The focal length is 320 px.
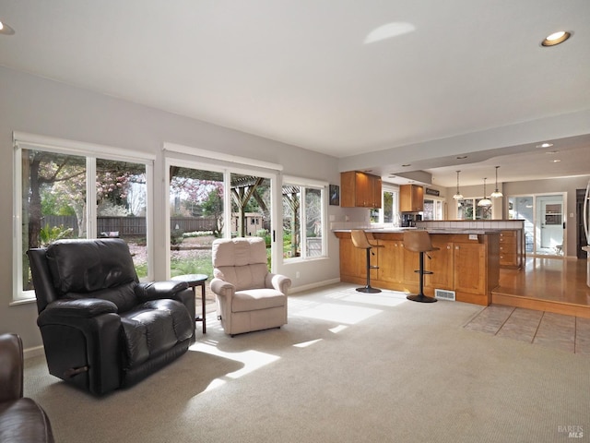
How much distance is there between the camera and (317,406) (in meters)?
2.05

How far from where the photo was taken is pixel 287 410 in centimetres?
202

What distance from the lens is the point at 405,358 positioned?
9.06 ft

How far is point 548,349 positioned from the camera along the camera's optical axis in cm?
295

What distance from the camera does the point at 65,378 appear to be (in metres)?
2.26

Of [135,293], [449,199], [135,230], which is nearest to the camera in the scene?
[135,293]

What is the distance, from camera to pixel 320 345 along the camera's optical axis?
3061mm

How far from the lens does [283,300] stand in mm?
3512

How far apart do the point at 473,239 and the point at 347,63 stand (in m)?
3.30

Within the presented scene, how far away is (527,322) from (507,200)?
7801mm

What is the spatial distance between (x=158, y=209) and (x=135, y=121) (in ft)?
3.29

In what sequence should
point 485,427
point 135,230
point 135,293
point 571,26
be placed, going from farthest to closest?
point 135,230
point 135,293
point 571,26
point 485,427

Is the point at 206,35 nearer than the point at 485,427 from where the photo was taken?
No

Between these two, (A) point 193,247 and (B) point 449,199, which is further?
(B) point 449,199

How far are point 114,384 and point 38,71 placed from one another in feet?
9.00

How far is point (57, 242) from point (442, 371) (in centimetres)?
327

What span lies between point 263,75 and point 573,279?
21.5 feet

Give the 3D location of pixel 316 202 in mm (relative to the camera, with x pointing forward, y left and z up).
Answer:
(6109, -417, 364)

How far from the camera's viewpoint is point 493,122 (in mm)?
4250

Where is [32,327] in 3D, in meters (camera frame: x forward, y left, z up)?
(2.88, 2.38, -0.96)

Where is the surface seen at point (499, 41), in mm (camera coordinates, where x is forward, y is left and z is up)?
(2363, -1521, 1336)

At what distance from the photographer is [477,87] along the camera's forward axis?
10.4 feet

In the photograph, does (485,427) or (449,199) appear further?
(449,199)
